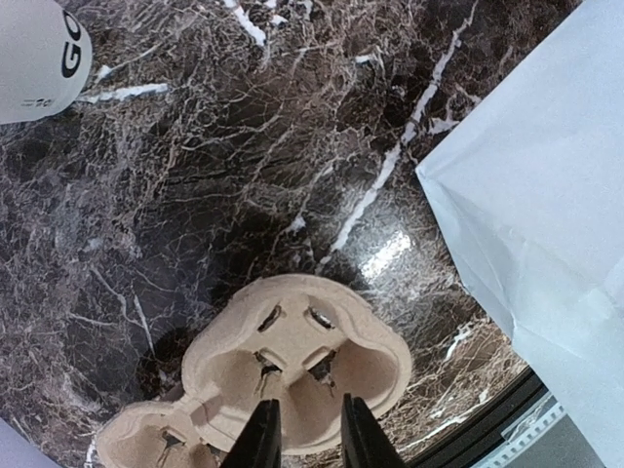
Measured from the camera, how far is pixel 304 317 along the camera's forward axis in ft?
0.624

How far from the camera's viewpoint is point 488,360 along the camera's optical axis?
0.697ft

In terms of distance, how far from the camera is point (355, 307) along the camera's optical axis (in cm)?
14.1

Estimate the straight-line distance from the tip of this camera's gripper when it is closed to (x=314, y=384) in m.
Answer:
0.114

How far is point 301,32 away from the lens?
15.0cm

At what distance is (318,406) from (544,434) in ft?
0.916

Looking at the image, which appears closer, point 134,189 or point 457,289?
point 134,189

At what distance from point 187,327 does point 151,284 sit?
34 mm

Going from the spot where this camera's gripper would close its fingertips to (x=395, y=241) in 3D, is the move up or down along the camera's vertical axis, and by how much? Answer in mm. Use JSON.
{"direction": "up", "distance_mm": 51}

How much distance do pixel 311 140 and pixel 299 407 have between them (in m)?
0.156

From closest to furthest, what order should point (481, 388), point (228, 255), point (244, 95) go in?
point (244, 95)
point (228, 255)
point (481, 388)

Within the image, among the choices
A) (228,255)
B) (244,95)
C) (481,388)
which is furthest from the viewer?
(481,388)

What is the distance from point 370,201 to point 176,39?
135mm

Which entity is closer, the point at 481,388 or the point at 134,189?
the point at 134,189

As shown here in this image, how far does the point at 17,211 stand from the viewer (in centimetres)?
16.2

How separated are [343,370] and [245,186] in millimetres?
123

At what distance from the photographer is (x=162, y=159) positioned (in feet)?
0.534

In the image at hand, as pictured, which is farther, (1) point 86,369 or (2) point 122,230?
(1) point 86,369

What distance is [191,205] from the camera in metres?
0.170

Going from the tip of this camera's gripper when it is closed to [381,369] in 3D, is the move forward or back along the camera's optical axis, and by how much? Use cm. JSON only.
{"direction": "forward", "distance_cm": 7.4}

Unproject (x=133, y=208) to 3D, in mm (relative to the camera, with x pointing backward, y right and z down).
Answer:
(-168, -94, -15)

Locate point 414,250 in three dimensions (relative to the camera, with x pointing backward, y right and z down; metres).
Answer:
(-0.185, 0.064, 0.008)

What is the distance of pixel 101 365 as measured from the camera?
0.195 meters

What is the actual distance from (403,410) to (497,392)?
86 mm

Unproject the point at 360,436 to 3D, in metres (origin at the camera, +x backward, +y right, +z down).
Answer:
(-0.069, 0.013, 0.048)

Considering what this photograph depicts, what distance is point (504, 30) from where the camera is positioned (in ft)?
0.499

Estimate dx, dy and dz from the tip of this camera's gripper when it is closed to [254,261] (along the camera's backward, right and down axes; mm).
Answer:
(-88, -29, -40)
